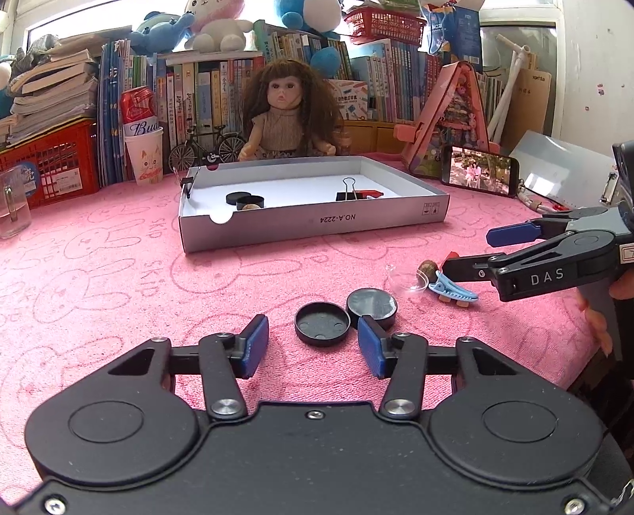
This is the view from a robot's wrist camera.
Which is the more faraway one, the point at column 191, row 105 or the point at column 431, row 208?
the point at column 191, row 105
What's the range from the camera to the point at column 464, row 264? No need to be exact.
about 19 centimetres
The point at column 386, row 191 is it farther from camera than the point at column 318, row 21?
no
whats closer to the camera the point at column 94, row 117 or the point at column 180, row 302
the point at column 180, row 302
Estimate the true distance between the point at column 431, row 208 and the point at column 464, row 264. No need to be exact.
about 14 centimetres
